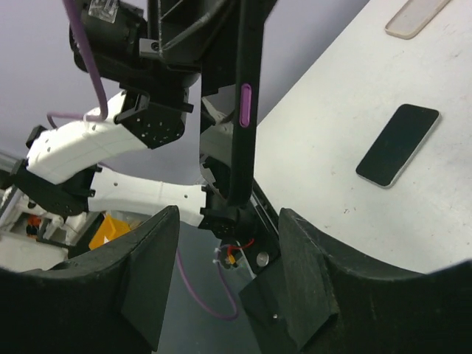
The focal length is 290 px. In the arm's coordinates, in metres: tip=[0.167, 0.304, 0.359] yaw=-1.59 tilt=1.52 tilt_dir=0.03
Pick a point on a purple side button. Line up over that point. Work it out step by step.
Purple side button: at (246, 90)
Spot straight below the gripper: (429, 313)
Offset right in the image ≈ 0.040 m, ignoring height (the point only appears left of the landing spot because of the viewpoint)
Offset up in the image ≈ 0.035 m
Image right, in the arm's axes = (cos(yaw), sin(yaw)) = (cos(-1.59), sin(-1.59)) = (-0.019, -1.000)
Image up, in the arm's axes = (-sin(yaw), cos(yaw)) = (1.000, -0.019)
Move = offset right × image right + offset up × image up = 0.040 × (-0.019, -1.000) + 0.035 × (1.000, -0.019) = (0.034, -0.041) m
Goal = tip + move = (0.167, 0.304) + (0.034, -0.041) = (0.201, 0.263) m
Length of the move = √(0.034² + (-0.041)²) = 0.053 m
Lined up to begin with (within 0.02 m)? 0.053 ≥ 0.02, so no
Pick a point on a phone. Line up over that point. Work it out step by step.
Phone: at (407, 130)
Spot straight below the gripper: (429, 313)
Offset right in the image ≈ 0.066 m, ignoring height (the point only appears left of the landing spot because of the viewpoint)
Offset up in the image ≈ 0.262 m
Image right, in the arm's axes = (cos(yaw), sin(yaw)) = (cos(-1.59), sin(-1.59)) = (-0.019, -1.000)
Image up, in the arm's axes = (-sin(yaw), cos(yaw)) = (1.000, -0.019)
Move = offset right × image right + offset up × image up = 0.066 × (-0.019, -1.000) + 0.262 × (1.000, -0.019) = (0.261, -0.071) m
Goal = tip + move = (0.167, 0.304) + (0.261, -0.071) = (0.428, 0.233) m
Length of the move = √(0.261² + (-0.071)²) = 0.270 m
Lined up to begin with (within 0.02 m)? 0.270 ≥ 0.02, so no
